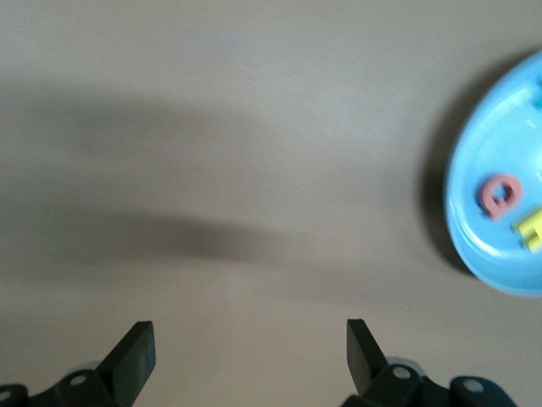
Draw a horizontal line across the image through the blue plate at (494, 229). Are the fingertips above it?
no
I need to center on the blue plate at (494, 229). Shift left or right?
right
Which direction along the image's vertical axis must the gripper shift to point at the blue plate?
up
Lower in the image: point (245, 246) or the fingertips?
the fingertips
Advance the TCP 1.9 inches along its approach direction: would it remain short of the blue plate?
yes
